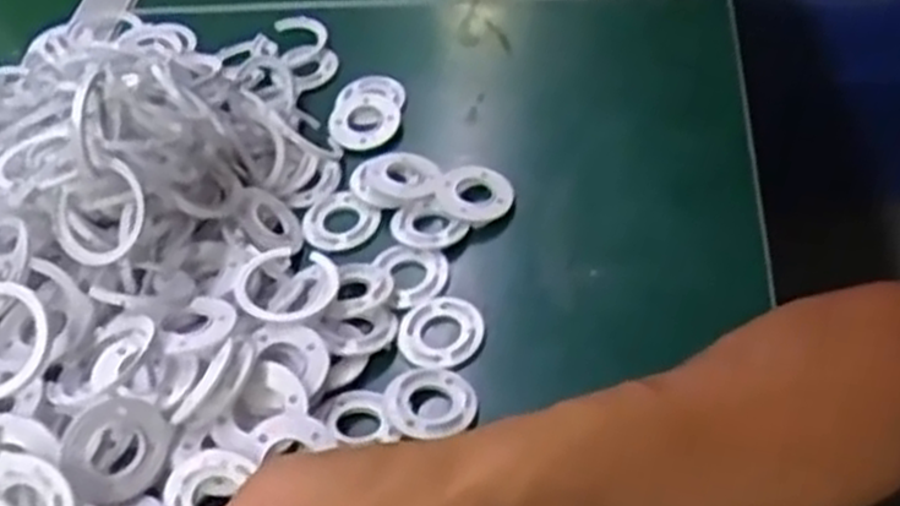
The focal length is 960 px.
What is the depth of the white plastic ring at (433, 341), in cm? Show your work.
Opposite edges: (397, 333), (485, 333)
Physical size ≈ 4.6 cm
Size in pixels = 485 - 397 = 88 px
Depth = focal length * physical size / size in pixels = 960 * 4.6 / 88 = 50.2 cm
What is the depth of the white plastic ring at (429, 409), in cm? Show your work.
Opposite edges: (384, 401), (478, 401)
Physical size ≈ 4.6 cm
Size in pixels = 478 - 384 = 94 px
Depth = focal length * physical size / size in pixels = 960 * 4.6 / 94 = 47.0 cm
